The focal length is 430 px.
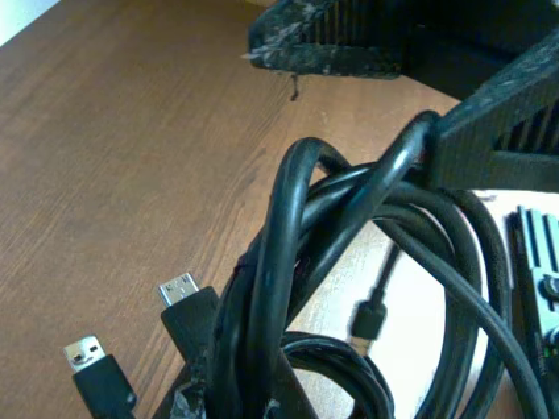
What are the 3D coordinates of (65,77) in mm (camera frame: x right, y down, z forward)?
(-303, -187, 584)

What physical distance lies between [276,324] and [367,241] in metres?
0.43

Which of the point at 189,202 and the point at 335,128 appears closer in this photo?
the point at 189,202

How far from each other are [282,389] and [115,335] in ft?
1.14

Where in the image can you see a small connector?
[364,324]

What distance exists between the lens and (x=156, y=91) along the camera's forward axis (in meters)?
0.60

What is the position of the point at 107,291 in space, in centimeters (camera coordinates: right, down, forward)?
(-16.5, 7.9, 39.7)

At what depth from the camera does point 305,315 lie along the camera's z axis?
0.42 m

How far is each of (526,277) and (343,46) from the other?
0.41 metres

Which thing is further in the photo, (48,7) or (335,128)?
(48,7)

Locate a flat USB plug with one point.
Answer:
(94,376)

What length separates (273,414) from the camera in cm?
6.5

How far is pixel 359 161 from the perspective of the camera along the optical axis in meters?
0.58

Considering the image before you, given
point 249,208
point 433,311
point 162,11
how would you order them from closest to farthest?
point 433,311 → point 249,208 → point 162,11

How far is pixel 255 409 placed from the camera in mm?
78

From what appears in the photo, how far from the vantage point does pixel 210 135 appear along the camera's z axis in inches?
22.03

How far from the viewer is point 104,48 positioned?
0.64 m

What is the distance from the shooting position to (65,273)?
0.40 m

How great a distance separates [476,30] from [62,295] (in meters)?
0.38
